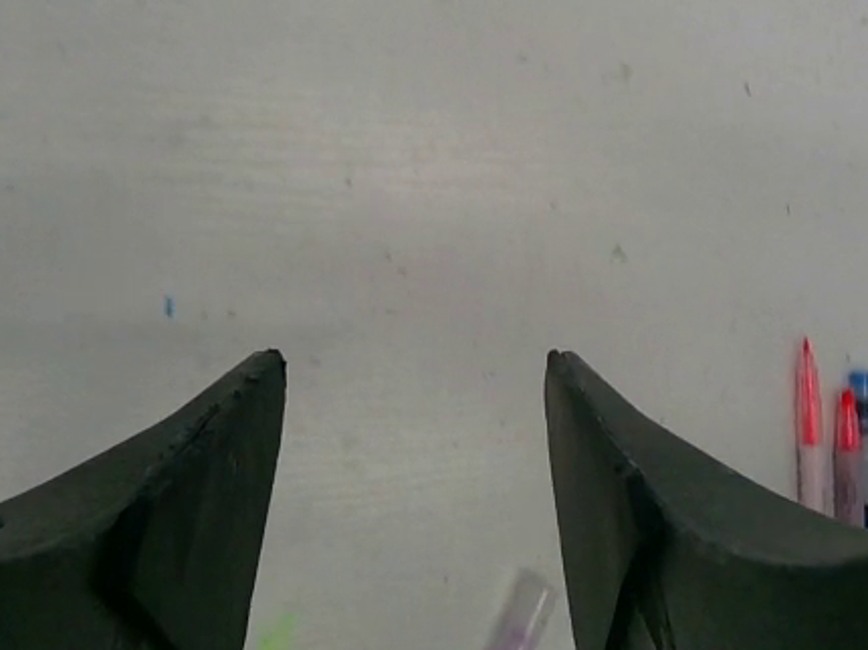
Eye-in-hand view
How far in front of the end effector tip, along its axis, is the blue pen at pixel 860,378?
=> 10 centimeters
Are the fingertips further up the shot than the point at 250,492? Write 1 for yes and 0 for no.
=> 1
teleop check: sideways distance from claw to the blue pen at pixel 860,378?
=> 18 centimeters to the right
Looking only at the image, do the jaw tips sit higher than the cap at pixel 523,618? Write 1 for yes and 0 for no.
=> 1
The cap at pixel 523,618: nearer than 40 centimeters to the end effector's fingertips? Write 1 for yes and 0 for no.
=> 1
